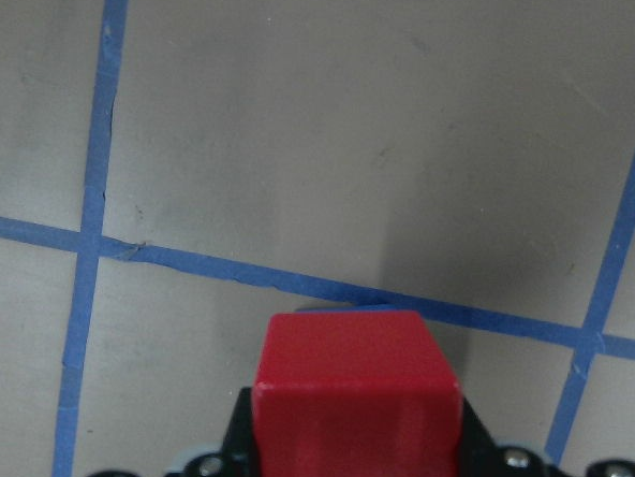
If you stretched a string from pixel (378, 335) straight to pixel (411, 387), how long would it be? Give it in cm.
Answer: Approximately 2.7 cm
Which is the more faraway one, pixel (173, 332) or pixel (418, 393)?
Answer: Pixel (173, 332)
Is pixel (176, 413) more than 50 cm from where the picture was taken?
Answer: Nope
